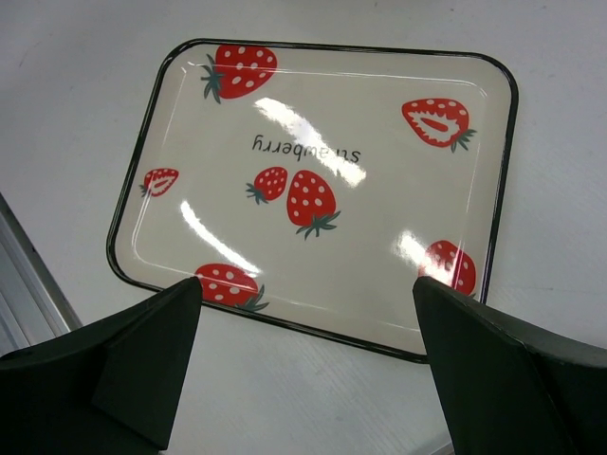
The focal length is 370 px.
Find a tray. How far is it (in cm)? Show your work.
Pixel: (306, 177)
Edge pixels: (141, 127), (498, 221)
Apparent size = √((498 - 141)² + (221 - 127)²) = 369 px
Real size ≈ 36.3 cm
Distance from the camera = focal length × real size / apparent size = 370 × 36.3 / 369 = 36.4 cm
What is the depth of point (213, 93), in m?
0.391
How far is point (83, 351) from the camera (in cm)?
7.7
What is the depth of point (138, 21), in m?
0.440
